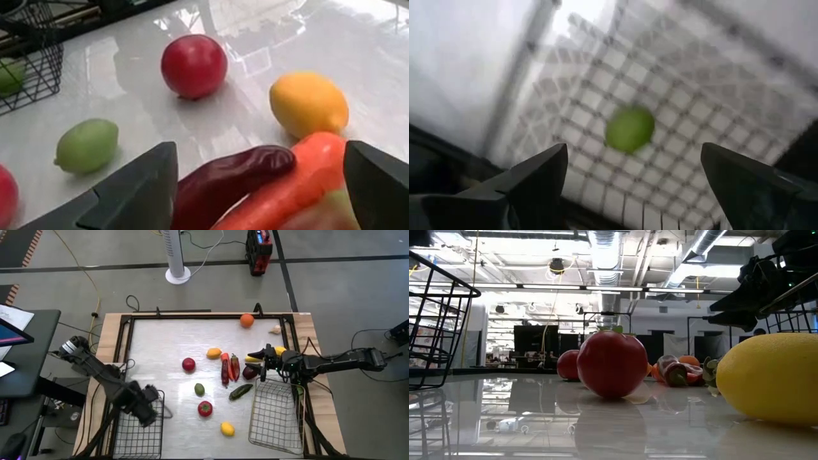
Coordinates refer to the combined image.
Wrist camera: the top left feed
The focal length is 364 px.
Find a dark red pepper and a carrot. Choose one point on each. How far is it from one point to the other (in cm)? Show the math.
Dark red pepper: at (223, 178), depth ≈ 22.4 cm
Carrot: at (256, 207), depth ≈ 22.8 cm
Offset in the image plane ≈ 2.8 cm
Depth offset = 22.8 - 22.4 = 0.4 cm
Straight-line distance = sqrt(offset in the image plane^2 + depth offset^2) = sqrt(2.8^2 + 0.4^2) = 2.8 cm
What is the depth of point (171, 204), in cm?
10.0
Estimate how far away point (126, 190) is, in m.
0.074
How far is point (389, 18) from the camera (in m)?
0.440
